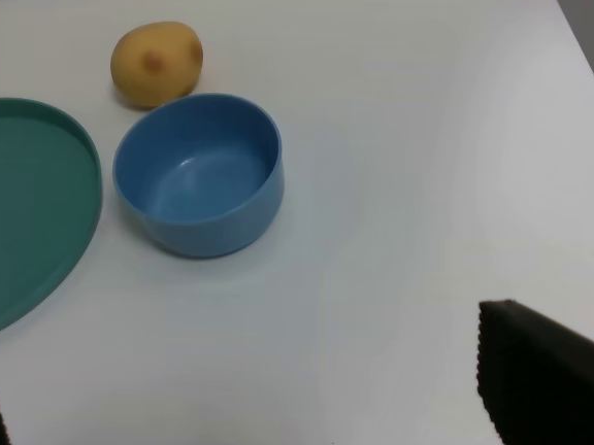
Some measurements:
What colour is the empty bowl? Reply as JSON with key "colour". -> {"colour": "blue"}
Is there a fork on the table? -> No, there isn't.
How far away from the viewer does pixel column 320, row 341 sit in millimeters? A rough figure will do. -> Roughly 401mm
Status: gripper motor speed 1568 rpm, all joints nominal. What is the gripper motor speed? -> The gripper motor speed is 1568 rpm.
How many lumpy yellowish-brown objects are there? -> There is one lumpy yellowish-brown object.
